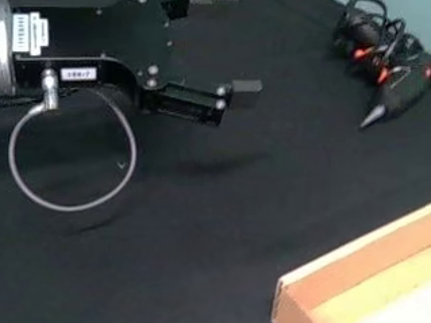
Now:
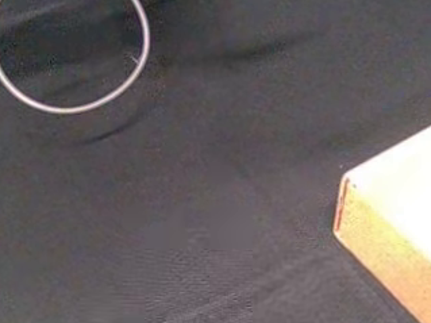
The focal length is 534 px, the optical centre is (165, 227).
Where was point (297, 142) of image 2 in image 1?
[247, 245]
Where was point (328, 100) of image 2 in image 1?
[273, 212]
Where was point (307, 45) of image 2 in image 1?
[259, 164]
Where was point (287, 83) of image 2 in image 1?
[241, 195]
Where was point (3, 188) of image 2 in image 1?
[5, 266]
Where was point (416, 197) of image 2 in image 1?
[335, 296]
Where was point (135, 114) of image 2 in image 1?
[118, 211]
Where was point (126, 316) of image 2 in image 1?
out of view
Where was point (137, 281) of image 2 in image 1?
out of view
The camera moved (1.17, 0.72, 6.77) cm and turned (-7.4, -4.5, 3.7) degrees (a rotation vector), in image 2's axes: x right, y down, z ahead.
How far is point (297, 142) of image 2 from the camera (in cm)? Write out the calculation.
Match in image 1: (247, 245)
Lens distortion: small
Without the rotation = (247, 245) rotated by (7.4, 4.5, -3.7) degrees = (290, 169)
Disparity in y = 169 - 142 = 27 px
Pixels from centre = 169 - 227 = -58 px
Depth = (focal length × move down - pixels from centre × move ahead) / disparity = (534 × 0.72 - (-58) × 6.77) / 27 = (384.48 - (-392.66)) / 27 = 777.14 / 27 = 28.8 cm
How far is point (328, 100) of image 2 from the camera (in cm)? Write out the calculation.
Match in image 1: (273, 212)
Lens distortion: small
Without the rotation = (273, 212) rotated by (7.4, 4.5, -3.7) degrees = (316, 133)
Disparity in y = 133 - 100 = 33 px
Pixels from centre = 133 - 227 = -94 px
Depth = (focal length × move down - pixels from centre × move ahead) / disparity = (534 × 0.72 - (-94) × 6.77) / 33 = (384.48 - (-636.38)) / 33 = 1020.86 / 33 = 30.9 cm
